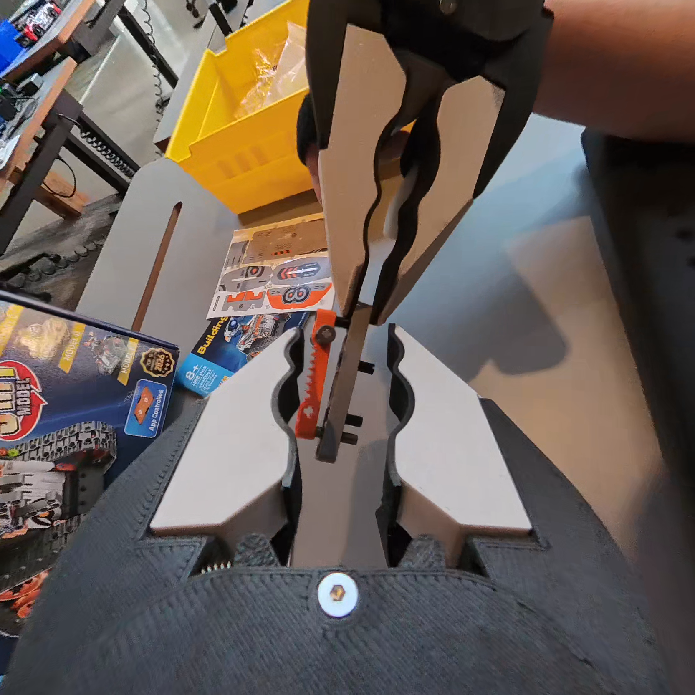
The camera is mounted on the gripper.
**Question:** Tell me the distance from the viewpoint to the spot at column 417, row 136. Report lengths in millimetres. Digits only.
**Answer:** 146

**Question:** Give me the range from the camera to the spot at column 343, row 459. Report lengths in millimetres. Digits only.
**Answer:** 261

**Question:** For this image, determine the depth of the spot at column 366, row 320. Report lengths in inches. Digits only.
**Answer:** 5.7

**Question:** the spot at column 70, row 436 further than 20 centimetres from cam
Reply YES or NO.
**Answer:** YES

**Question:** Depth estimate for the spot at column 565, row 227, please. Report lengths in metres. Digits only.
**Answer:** 0.269

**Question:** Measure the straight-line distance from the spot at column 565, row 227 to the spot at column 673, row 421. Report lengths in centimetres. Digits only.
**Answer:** 16.0

